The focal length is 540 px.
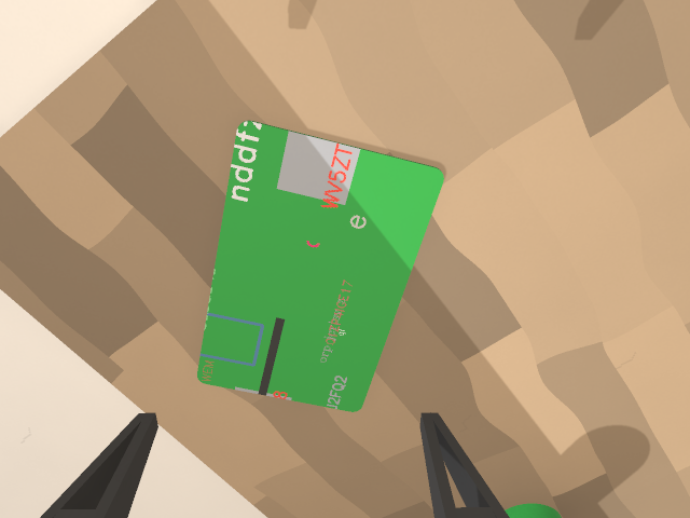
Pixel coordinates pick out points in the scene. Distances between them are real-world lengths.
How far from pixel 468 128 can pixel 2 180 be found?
12.1 cm

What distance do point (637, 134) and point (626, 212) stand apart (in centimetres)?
2.1

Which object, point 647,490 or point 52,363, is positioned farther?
point 647,490

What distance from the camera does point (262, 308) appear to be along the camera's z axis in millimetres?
157

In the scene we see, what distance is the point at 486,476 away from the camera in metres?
0.192

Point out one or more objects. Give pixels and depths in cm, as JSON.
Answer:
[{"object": "card", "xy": [311, 264], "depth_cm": 15.0}]

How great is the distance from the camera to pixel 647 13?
0.121m

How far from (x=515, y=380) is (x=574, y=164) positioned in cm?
7.1

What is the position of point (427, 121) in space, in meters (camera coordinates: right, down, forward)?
(0.020, -0.034, 0.132)

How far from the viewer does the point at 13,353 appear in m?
0.167

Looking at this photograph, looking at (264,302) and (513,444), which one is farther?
(513,444)

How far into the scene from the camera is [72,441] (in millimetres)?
185

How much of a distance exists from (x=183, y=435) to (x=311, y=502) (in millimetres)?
54

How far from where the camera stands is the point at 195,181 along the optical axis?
0.458ft

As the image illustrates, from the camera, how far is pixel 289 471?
0.191 m

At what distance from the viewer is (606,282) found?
0.154 m

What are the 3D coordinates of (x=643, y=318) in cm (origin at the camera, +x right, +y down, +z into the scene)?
(8.9, 1.8, 16.0)

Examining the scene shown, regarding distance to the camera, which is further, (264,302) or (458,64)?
(264,302)
